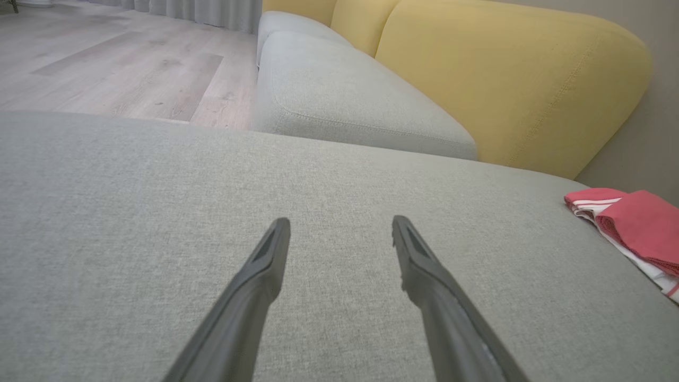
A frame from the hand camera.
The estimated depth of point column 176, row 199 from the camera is 19.5 centimeters.
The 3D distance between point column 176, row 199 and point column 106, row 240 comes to 5.2 centimeters.
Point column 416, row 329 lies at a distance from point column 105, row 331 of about 16.4 centimeters.
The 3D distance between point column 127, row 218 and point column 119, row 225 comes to 0.7 centimeters.
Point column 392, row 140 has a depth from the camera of 58.6 centimeters.
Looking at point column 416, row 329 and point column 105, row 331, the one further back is point column 416, row 329.
